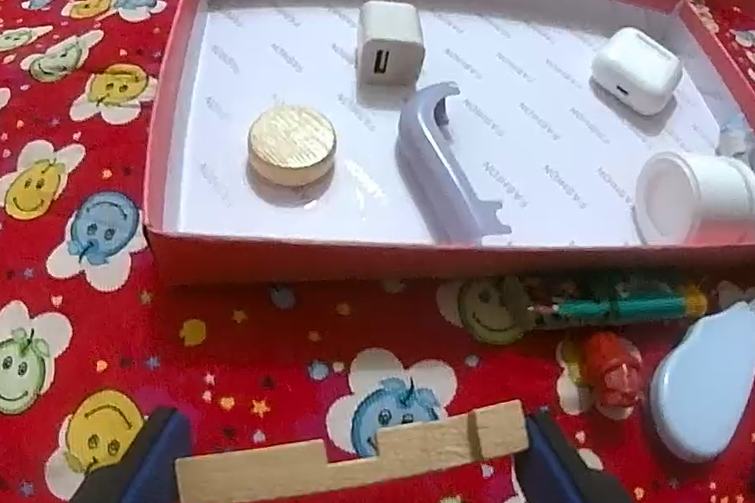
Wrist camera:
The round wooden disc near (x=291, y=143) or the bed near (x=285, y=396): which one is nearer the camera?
It's the bed.
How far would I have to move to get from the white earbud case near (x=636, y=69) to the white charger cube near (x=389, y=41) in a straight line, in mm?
123 mm or so.
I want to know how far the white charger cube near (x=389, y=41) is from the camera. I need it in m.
Looks like 0.191 m.
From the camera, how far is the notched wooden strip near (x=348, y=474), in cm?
Somewhere near 10.2 cm.
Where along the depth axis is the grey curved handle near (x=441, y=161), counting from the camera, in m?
Somewhere near 0.174 m.
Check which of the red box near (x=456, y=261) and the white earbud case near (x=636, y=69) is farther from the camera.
The white earbud case is the farther one.
